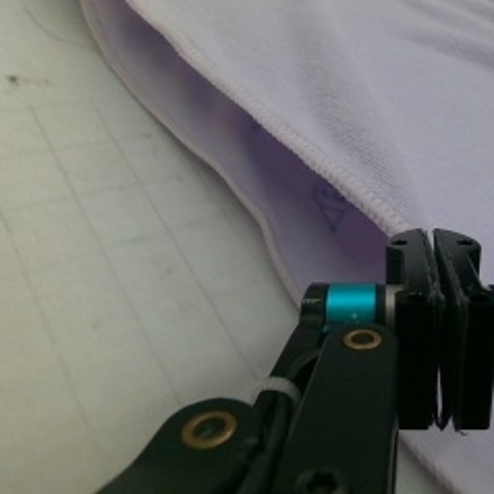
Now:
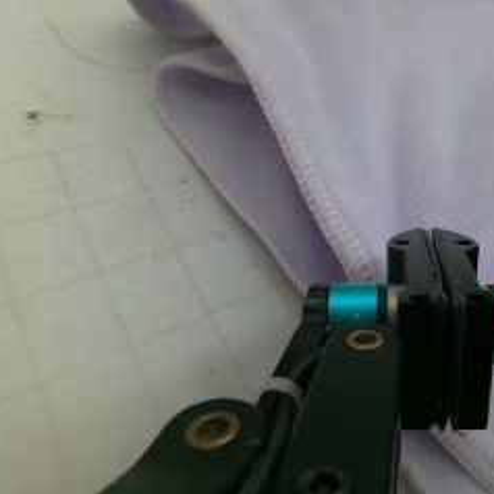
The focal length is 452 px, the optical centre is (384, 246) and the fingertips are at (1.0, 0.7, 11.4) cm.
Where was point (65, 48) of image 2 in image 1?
[40, 29]
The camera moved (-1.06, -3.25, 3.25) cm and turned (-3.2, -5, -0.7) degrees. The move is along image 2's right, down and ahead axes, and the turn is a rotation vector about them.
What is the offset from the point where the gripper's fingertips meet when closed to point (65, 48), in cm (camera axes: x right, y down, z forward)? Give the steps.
Match in image 1: (40, 29)
Lens distortion: small
Corrected for the turn = (40, 29) rotated by (3.2, 5, 0.7) degrees = (93, 7)
Parallax in y = 7 − 48 = -41 px
Pixels from centre = 7 − 246 = -239 px
Depth = (focal length × move down − pixels from centre × move ahead) / parallax = (452 × (-3.25) − (-239) × 3.25) / (-41) = (-1469 − (-776.75)) / (-41) = -692.25 / (-41) = 16.9 cm
Right of the camera ≈ -12.1 cm
Down from the camera ≈ -7.5 cm
From the fingertips = (right, down, depth) − fingertips = (-12.1, -7.5, 16.9) − (1.0, 0.7, 11.4) = (-13.1, -8.2, 5.5) cm
Is that point where the fingertips would close? no
